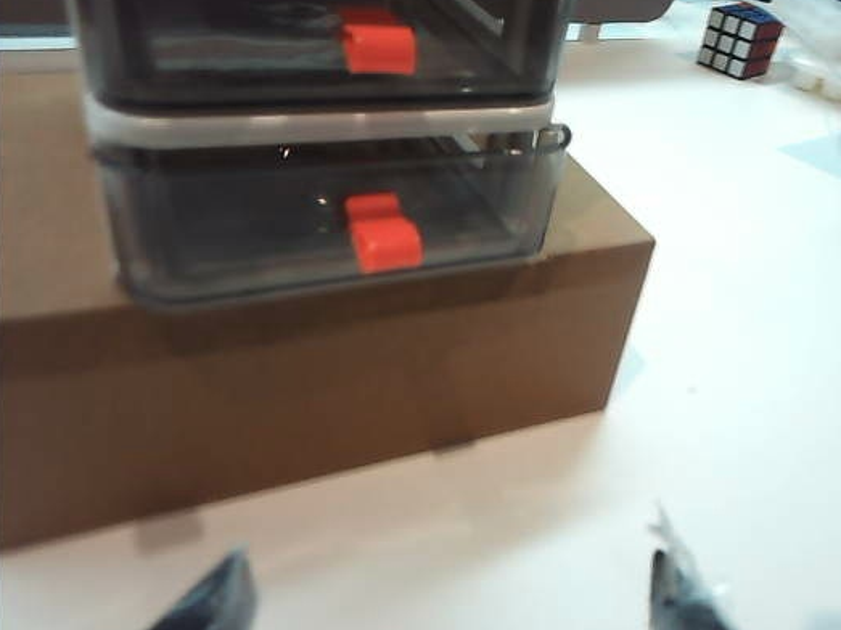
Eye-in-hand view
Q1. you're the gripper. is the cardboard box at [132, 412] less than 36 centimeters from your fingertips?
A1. yes

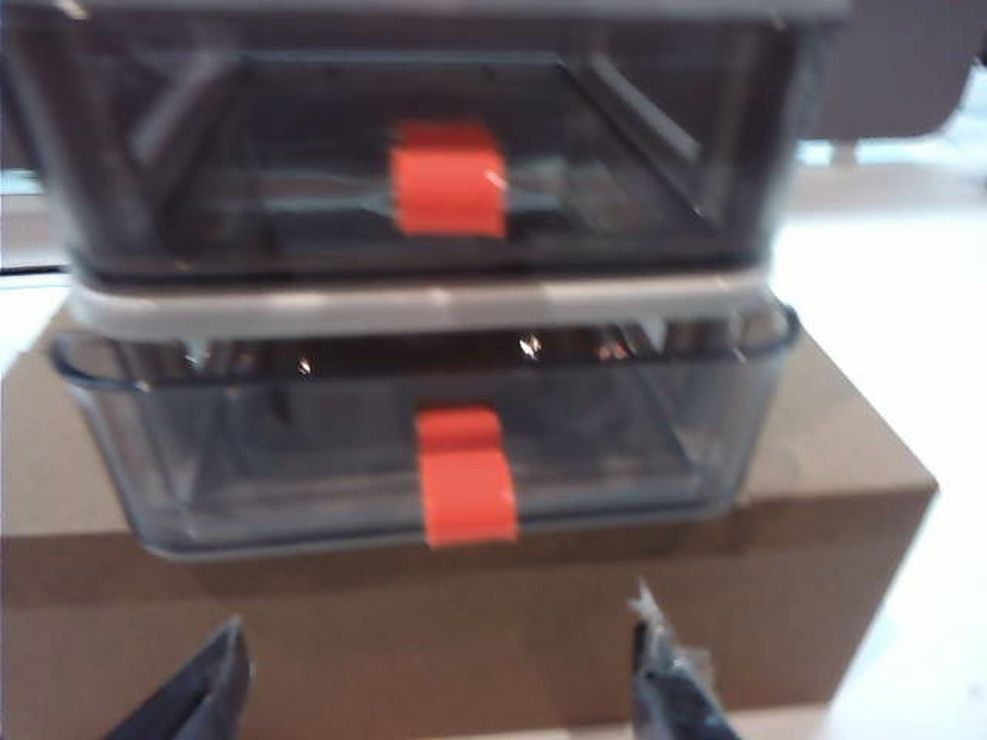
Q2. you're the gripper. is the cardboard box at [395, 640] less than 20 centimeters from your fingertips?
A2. yes

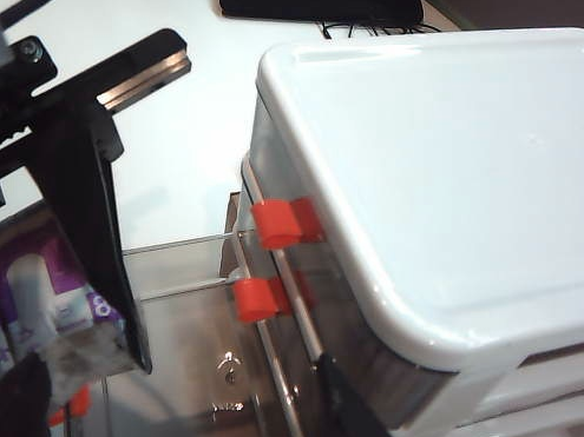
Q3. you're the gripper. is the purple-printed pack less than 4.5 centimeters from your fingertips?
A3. no

